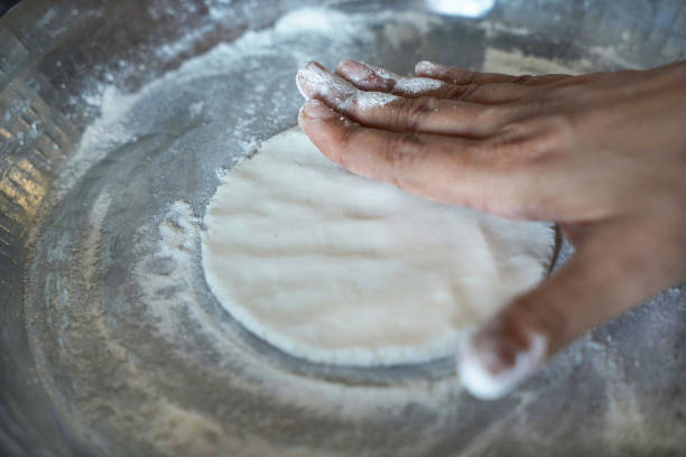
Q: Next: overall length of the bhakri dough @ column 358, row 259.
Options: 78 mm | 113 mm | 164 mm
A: 113 mm
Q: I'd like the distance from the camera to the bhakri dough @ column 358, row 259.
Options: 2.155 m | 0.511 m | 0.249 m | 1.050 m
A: 0.249 m
